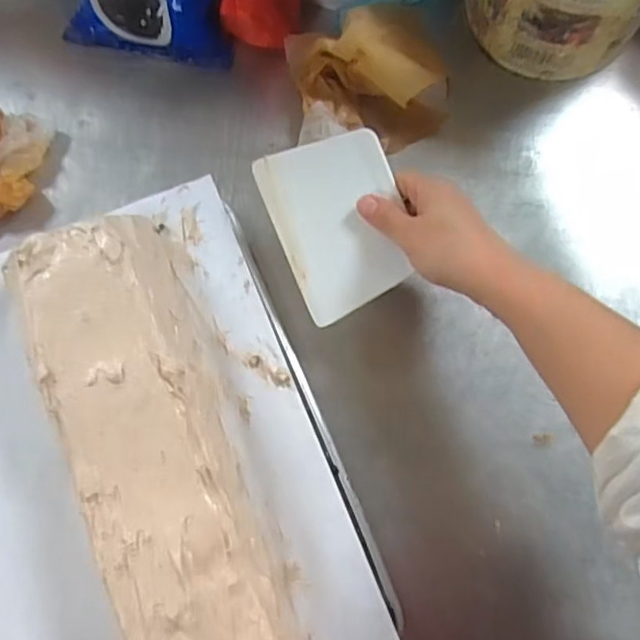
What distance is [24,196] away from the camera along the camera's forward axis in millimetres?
496

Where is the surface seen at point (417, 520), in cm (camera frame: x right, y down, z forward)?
(7.3, 15.1, 47.4)

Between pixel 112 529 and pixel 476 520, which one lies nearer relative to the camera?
pixel 112 529

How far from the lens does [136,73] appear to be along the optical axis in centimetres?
52.9

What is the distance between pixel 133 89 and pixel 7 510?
34.8cm

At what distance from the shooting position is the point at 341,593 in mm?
441

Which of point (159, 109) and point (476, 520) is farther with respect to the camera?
point (159, 109)

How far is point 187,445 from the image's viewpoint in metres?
0.392

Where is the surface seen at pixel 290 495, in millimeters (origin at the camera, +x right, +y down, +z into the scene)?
(-22, 127, 454)

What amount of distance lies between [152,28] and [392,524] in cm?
43.4

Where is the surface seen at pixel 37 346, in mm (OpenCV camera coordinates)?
(-180, 17, 400)

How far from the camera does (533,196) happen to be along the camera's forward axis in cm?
50.3

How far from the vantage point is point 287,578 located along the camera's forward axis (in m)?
0.444

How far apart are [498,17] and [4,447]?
0.494m

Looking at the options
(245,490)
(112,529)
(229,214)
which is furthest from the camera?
(229,214)

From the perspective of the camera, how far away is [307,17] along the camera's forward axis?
1.720 feet

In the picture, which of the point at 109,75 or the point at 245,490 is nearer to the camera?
the point at 245,490

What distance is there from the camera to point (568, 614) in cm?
46.0

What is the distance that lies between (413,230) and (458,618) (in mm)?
282

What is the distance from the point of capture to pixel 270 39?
0.508m

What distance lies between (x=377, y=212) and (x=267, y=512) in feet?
0.744

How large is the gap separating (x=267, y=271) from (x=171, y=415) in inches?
6.12

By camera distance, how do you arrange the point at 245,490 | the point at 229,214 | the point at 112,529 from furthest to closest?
the point at 229,214
the point at 245,490
the point at 112,529
